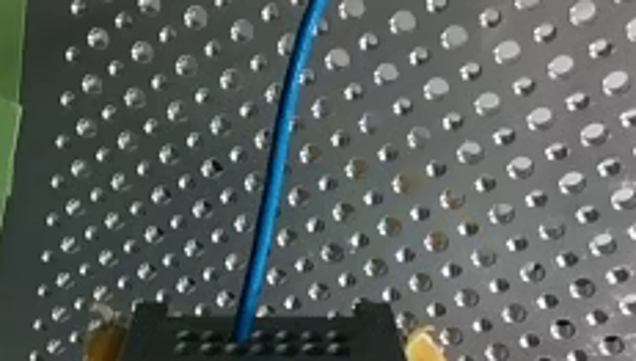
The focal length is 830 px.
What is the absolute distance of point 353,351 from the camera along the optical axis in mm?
121

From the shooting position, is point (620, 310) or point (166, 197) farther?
point (166, 197)

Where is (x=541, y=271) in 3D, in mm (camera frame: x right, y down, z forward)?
(91, 37, 346)

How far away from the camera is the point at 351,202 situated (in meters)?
0.350

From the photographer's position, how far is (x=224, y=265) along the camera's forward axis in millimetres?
372

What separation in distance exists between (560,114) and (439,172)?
0.050 metres

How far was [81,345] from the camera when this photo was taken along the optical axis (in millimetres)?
402

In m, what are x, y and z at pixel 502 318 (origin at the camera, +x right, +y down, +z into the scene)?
(0.077, 0.058, 0.353)

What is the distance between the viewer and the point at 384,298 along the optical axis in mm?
362

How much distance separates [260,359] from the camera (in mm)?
119

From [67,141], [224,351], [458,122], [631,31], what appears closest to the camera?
[224,351]

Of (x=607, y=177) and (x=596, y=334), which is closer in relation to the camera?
(x=607, y=177)

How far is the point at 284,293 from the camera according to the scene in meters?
0.370

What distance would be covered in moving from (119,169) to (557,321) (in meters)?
0.199

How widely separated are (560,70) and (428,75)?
47 millimetres

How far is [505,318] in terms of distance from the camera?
354 mm

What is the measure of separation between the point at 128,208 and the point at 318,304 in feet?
0.317

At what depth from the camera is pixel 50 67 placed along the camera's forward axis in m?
0.356

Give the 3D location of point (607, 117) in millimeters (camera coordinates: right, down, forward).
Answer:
(106, -23, 319)

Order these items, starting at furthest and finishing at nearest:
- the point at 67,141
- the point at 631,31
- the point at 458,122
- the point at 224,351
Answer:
the point at 67,141, the point at 458,122, the point at 631,31, the point at 224,351

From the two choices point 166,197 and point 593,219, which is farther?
point 166,197

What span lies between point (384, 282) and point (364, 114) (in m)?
0.074

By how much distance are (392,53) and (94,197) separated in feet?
0.489
